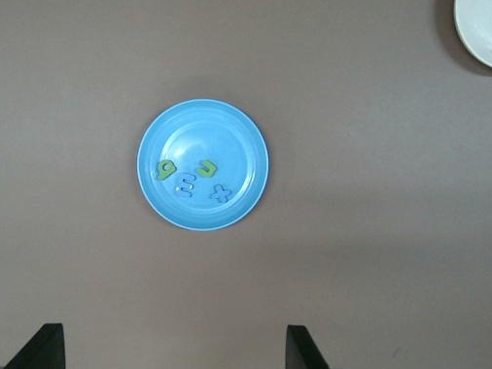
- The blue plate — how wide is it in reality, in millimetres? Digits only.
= 199
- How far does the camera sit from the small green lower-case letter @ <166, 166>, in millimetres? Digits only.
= 589
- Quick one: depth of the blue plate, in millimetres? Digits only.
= 590
